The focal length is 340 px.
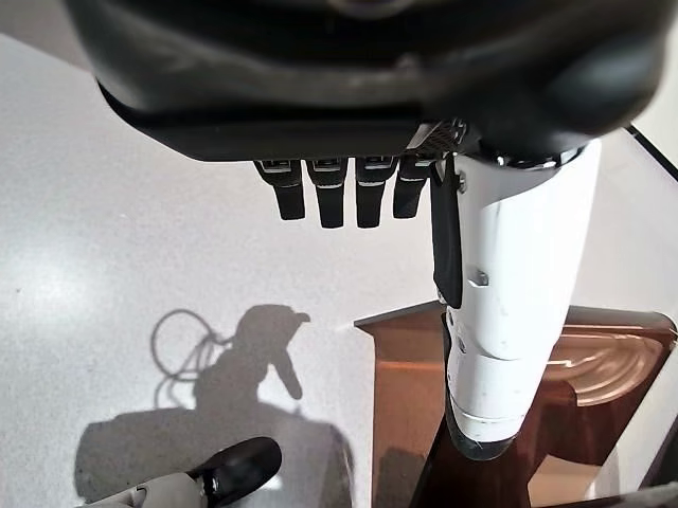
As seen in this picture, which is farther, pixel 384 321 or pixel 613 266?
pixel 613 266

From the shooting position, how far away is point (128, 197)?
1.975 feet

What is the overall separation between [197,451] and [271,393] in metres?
0.12

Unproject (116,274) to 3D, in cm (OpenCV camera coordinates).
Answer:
(-36.6, 4.0, 54.3)

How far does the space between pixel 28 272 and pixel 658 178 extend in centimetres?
170.3

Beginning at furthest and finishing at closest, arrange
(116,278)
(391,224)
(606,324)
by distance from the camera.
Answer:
(391,224), (116,278), (606,324)

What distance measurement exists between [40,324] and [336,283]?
1.474 ft

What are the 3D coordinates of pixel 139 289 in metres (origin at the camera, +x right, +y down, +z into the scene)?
(-0.330, 0.064, 0.544)

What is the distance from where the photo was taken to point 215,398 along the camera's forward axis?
0.51 metres

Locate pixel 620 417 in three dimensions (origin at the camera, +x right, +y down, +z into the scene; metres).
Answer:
(0.453, 0.280, 0.567)

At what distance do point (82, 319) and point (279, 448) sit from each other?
0.34m

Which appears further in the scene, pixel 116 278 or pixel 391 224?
pixel 391 224

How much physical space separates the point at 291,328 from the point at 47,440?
0.34m

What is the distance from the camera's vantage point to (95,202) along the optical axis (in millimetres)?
580

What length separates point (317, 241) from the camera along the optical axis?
68.3cm

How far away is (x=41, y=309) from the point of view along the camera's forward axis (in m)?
0.49

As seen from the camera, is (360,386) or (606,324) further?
(360,386)

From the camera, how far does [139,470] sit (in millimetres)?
449

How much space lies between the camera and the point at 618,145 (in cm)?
117.4

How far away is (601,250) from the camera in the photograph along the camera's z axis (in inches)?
36.08

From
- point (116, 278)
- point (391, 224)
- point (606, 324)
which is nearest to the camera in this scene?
point (606, 324)

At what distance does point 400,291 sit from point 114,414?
50.1 centimetres

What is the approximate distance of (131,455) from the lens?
0.45 metres
